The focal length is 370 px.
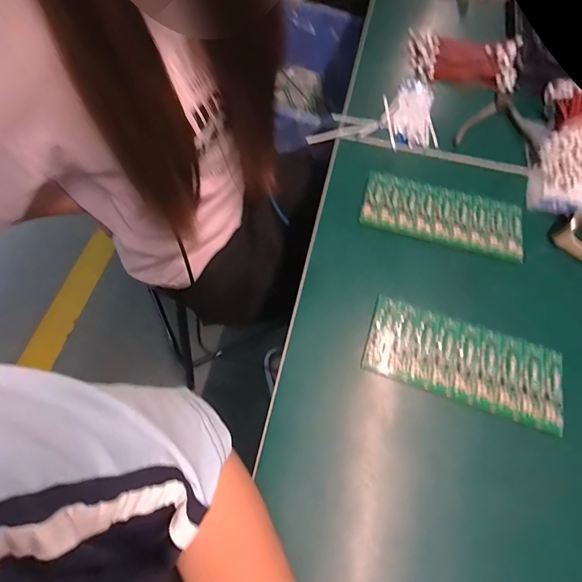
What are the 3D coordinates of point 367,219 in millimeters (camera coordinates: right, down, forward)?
(92, -87, 444)

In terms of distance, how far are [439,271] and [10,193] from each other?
48.9 centimetres

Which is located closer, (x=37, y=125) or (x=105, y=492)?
(x=105, y=492)

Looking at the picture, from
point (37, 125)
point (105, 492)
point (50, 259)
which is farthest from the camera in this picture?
point (50, 259)

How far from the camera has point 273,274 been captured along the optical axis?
618 millimetres

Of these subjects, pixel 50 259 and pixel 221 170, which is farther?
pixel 50 259

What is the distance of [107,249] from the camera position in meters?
1.118

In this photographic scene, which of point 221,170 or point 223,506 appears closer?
point 223,506

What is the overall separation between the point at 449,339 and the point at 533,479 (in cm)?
19.2

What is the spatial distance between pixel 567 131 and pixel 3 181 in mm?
640

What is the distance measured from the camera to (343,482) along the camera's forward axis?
651mm

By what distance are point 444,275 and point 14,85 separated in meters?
0.476

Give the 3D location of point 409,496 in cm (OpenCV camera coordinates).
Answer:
(18.2, 31.4, 55.9)

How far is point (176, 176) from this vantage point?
46.5 centimetres

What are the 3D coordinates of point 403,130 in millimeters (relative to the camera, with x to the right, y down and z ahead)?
(161, -229, 523)

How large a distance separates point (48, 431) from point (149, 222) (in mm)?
398

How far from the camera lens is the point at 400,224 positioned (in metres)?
0.440

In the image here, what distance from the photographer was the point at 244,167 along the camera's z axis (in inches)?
21.19

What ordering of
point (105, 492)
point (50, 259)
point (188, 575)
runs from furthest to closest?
point (50, 259) → point (188, 575) → point (105, 492)

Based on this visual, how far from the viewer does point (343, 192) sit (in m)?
0.474

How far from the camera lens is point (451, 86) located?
1.872 ft

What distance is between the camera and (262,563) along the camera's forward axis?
0.906 ft

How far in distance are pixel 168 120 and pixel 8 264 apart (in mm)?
1146
